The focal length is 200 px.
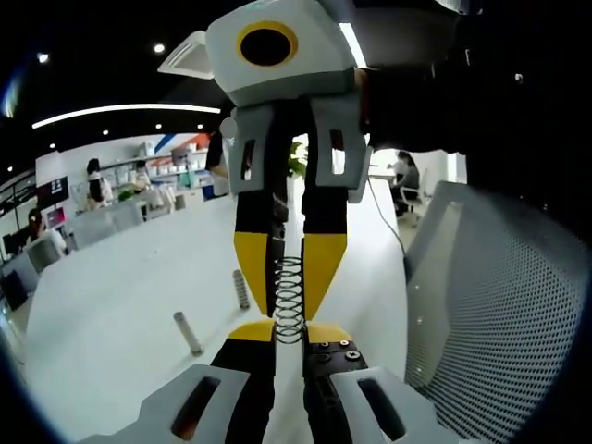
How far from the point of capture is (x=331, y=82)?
0.284 ft

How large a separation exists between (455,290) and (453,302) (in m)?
0.015

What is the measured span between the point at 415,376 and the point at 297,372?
121 mm

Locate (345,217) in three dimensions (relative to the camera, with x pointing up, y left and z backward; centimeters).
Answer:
(0.5, -2.5, -9.0)

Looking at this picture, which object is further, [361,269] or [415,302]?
[361,269]

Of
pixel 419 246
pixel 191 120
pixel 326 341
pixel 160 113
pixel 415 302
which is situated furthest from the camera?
pixel 191 120

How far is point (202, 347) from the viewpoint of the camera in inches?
7.10

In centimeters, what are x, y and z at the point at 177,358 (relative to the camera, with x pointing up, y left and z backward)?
(-14.7, 13.2, -15.8)

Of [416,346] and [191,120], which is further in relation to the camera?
[191,120]

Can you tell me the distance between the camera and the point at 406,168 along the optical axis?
8.926 ft

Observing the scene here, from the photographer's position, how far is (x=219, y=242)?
506 mm

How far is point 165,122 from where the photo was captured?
139.37 inches

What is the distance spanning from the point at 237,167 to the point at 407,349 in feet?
0.774

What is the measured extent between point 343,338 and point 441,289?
0.204 m

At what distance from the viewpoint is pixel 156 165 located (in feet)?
11.719

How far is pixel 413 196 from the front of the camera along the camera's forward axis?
2.809m

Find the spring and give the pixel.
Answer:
[289,301]

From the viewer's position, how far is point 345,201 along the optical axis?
3.59 inches
